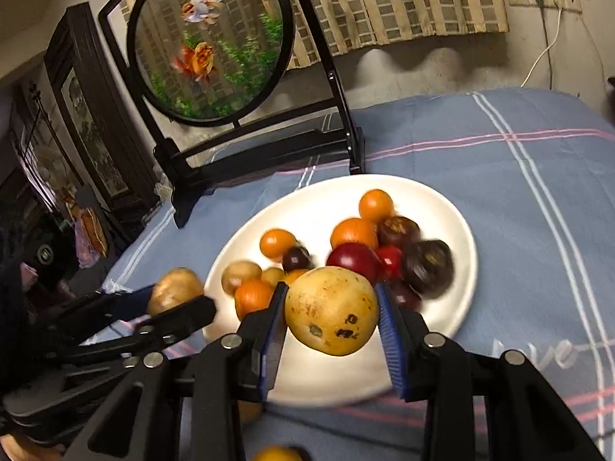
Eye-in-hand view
- How wide is the tan round fruit located at (x=331, y=306), for grasping purposes (mm)? Reply in plain English.
- Around 37 millimetres, I'd say.
- The tan round fruit located at (x=331, y=306) — depth (mm)? Reply in plain English.
- 97 millimetres.
- At what distance from the camera does the blue cloth appear (mm)? Reply in plain English.
- Roughly 281 millimetres.
